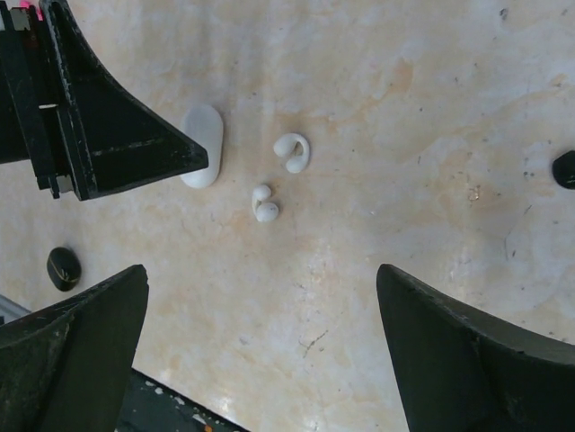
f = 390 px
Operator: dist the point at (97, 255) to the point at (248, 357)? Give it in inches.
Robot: 9.3 inches.
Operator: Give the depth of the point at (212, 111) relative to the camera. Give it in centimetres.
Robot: 32.2 centimetres.
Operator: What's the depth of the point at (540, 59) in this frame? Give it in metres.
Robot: 0.196 metres.
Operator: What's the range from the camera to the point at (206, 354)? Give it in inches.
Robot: 13.8 inches.
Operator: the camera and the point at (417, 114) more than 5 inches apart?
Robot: Yes.
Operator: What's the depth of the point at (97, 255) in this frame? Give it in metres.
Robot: 0.444 metres.
